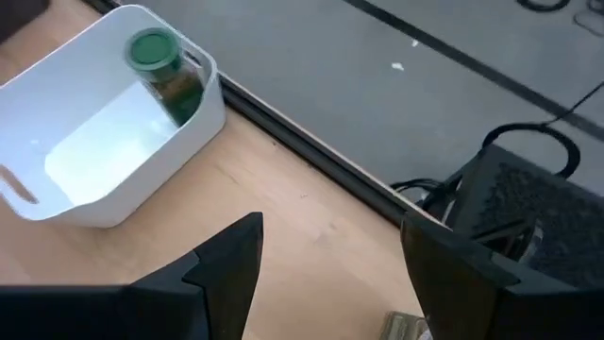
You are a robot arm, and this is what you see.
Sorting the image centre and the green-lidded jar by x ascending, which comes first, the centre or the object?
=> the object
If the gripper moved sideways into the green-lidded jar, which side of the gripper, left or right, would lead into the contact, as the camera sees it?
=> left
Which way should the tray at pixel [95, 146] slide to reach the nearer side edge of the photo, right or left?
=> left
